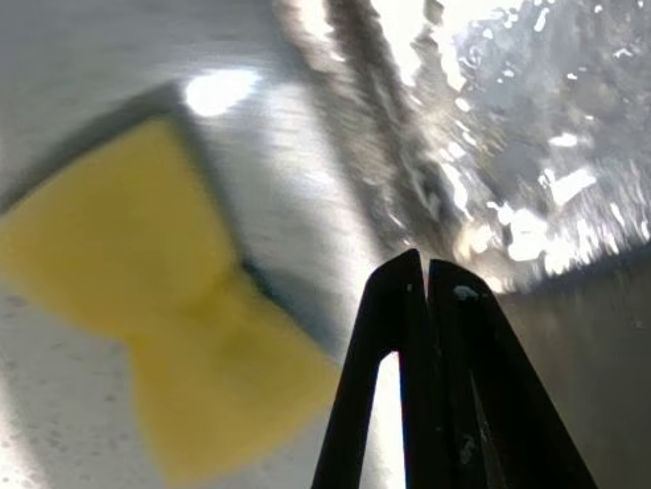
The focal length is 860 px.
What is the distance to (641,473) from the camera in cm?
37.4

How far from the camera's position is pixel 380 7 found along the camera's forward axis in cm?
43.3

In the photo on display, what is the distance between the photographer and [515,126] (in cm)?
46.1

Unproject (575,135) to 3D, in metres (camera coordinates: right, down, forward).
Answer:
(0.136, -0.058, 0.464)

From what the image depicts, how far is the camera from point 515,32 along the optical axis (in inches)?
17.32

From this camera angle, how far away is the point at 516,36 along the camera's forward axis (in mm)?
441

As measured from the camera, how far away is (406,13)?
17.11 inches

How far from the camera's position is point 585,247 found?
0.486 m

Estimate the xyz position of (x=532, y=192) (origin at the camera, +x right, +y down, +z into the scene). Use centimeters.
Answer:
(11.6, -2.8, 47.7)

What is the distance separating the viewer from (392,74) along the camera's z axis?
447mm

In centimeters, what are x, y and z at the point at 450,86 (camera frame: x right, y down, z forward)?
(6.6, -8.1, 45.1)

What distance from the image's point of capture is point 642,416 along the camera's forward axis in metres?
0.408
